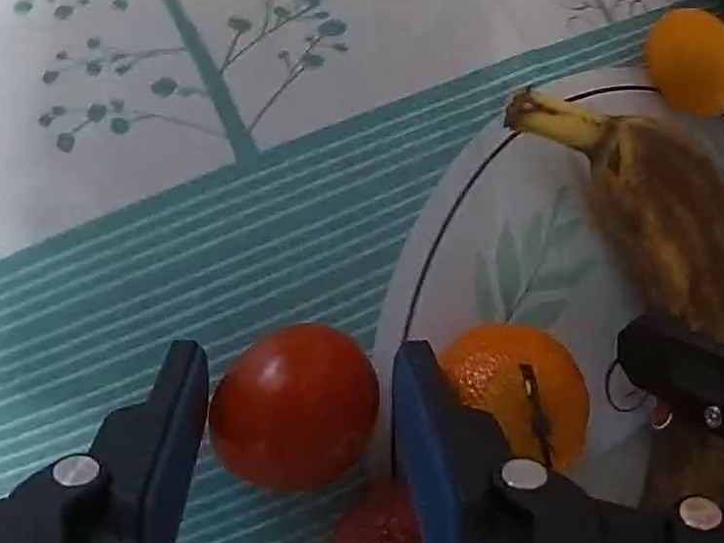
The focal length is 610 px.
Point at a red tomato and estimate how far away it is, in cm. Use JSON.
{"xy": [293, 411], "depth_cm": 10.9}
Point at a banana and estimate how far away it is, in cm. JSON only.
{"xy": [664, 208], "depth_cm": 12.5}
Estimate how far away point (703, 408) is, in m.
0.099
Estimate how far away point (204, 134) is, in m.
0.150
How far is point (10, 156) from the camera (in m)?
0.143
